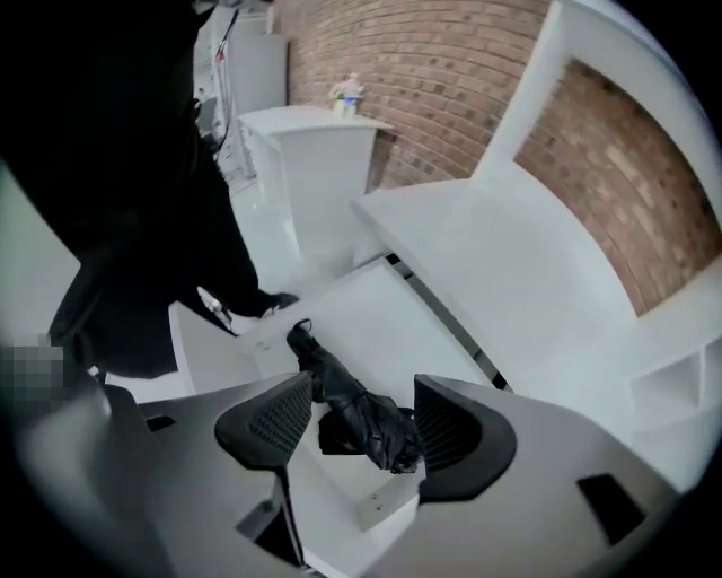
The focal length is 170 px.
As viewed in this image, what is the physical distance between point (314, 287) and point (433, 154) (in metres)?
0.955

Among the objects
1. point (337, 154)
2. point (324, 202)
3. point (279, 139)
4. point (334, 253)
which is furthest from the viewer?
point (334, 253)

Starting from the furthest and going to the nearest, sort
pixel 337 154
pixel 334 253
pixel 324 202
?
pixel 334 253, pixel 324 202, pixel 337 154

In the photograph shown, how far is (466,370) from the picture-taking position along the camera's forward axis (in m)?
0.263

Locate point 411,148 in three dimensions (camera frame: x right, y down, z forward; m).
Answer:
(0.244, -0.692, 0.680)

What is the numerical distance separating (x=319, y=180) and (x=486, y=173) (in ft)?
2.213

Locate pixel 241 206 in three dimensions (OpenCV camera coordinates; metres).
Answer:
(-1.102, -0.770, 1.293)

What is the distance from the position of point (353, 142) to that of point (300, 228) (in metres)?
0.503

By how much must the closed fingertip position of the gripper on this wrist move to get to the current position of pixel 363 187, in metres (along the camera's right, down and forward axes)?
(0.020, -0.640, 0.795)

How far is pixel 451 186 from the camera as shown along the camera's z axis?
11.16 inches

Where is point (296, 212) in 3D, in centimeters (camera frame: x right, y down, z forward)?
(-32.2, -37.8, 76.9)

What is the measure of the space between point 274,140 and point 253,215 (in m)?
0.940

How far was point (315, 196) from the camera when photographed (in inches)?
30.19

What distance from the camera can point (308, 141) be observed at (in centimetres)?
52.7

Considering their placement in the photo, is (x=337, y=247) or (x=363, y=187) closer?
(x=363, y=187)

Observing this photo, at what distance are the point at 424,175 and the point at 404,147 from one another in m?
0.184

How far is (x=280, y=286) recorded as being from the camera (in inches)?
40.02

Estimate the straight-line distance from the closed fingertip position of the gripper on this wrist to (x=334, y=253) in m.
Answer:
1.094

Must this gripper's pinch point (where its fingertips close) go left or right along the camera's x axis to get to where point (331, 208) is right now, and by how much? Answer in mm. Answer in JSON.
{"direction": "left", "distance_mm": 161}

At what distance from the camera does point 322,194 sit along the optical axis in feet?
2.550

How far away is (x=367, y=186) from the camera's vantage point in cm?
105.0

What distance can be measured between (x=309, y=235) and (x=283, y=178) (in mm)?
368

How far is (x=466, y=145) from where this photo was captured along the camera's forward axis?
490mm

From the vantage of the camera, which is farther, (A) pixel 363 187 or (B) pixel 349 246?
(B) pixel 349 246

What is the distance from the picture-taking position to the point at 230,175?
1518mm

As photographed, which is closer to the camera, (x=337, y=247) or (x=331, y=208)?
(x=331, y=208)
